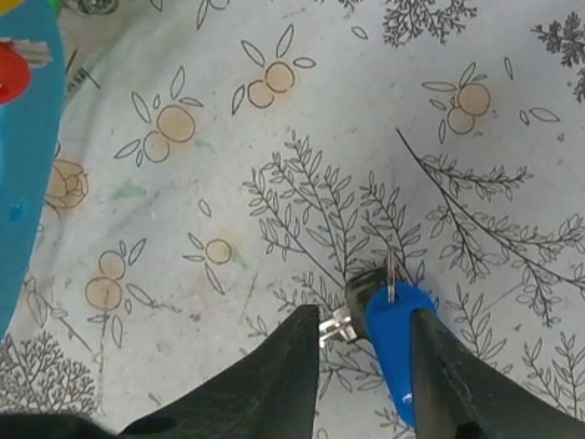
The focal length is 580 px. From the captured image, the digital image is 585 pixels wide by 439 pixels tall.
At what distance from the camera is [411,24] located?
0.177 metres

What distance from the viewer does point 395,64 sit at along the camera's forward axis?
178 millimetres

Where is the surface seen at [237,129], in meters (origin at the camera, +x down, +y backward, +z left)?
(-0.028, -0.189, 0.017)

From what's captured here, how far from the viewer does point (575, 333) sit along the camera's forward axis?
0.553 ft

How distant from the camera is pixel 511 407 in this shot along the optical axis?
7.9 centimetres

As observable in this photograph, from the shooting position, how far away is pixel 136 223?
0.196 metres

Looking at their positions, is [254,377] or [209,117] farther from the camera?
[209,117]

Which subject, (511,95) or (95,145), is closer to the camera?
(511,95)

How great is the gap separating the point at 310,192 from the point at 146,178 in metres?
0.054

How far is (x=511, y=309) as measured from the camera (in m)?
0.172

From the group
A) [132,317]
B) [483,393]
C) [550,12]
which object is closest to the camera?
[483,393]

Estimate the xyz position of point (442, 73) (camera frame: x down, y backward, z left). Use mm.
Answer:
(-45, -175, -46)

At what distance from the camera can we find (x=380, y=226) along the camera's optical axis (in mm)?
180

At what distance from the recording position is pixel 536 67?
0.170 metres

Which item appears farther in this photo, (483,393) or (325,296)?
(325,296)

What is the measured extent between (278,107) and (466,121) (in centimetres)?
5.9

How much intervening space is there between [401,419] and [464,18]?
0.126 meters

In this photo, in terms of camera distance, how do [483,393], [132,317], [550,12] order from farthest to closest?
[132,317]
[550,12]
[483,393]

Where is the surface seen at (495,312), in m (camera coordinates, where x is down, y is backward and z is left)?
(0.029, -0.173, -0.063)

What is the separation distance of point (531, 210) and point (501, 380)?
9.3cm

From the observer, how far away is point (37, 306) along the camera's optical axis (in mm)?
203

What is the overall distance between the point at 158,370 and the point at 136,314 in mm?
20

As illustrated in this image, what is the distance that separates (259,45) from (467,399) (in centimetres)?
13.7
